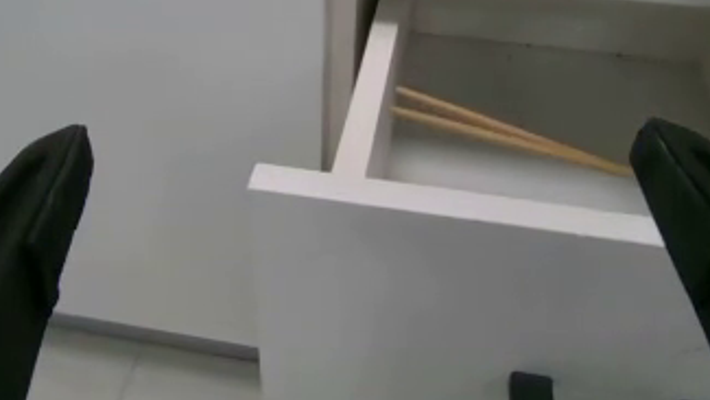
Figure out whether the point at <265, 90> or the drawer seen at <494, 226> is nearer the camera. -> The drawer seen at <494, 226>
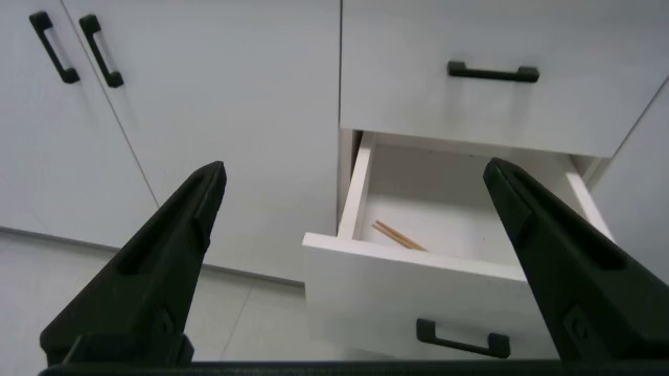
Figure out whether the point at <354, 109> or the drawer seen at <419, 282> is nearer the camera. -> The drawer seen at <419, 282>
